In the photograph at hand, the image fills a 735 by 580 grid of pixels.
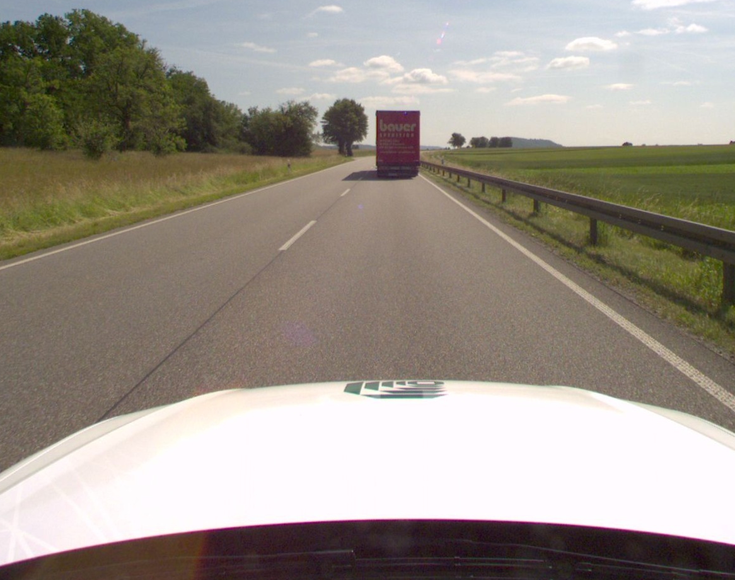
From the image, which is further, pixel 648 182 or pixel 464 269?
pixel 648 182

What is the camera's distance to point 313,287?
7.11 meters

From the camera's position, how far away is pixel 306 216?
48.0 ft

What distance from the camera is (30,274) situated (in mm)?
8380

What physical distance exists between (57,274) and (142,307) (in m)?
2.48

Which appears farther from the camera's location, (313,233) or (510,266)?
(313,233)

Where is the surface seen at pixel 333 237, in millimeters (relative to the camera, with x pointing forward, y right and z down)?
(11071, -597, -944)

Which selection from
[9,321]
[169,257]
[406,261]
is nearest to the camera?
[9,321]

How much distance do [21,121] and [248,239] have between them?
231 feet

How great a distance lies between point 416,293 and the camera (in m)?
6.71

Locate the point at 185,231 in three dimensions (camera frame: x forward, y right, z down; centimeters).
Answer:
(1255, -368, -121)

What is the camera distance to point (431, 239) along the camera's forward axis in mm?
10635

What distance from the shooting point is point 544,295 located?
6.62m

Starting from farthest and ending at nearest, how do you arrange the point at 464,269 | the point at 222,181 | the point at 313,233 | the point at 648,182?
the point at 648,182 > the point at 222,181 > the point at 313,233 > the point at 464,269

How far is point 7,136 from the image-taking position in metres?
75.8

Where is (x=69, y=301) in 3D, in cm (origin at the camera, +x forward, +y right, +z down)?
(673, -313, 8)

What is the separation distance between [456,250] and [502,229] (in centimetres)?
283

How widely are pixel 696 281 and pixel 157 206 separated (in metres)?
16.0

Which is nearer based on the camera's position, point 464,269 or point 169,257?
point 464,269

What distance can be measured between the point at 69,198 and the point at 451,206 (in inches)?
414

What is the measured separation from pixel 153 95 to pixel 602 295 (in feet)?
189

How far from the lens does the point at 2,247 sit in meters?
10.7

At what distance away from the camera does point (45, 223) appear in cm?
1441
